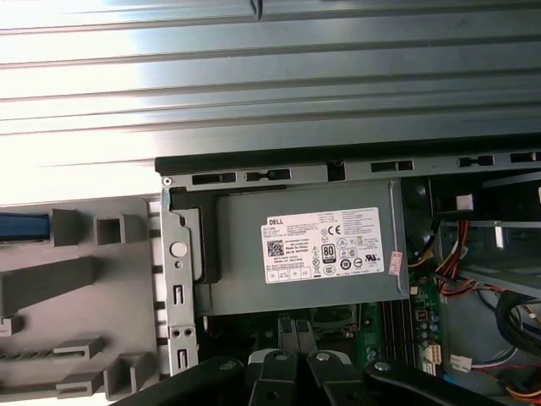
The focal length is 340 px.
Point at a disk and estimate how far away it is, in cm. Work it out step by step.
Location: (21, 226)
Edge pixels: (25, 214), (25, 240)
Size in pixels = 240 - 214 = 26 px
Physical size ≈ 2.4 cm
Distance from the camera = focal length · physical size / size in pixels = 340 · 2.4 / 26 = 31.4 cm
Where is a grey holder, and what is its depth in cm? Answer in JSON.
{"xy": [84, 280], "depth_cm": 34.5}
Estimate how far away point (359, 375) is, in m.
0.099
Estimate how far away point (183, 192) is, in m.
0.206
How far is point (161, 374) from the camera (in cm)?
36.7
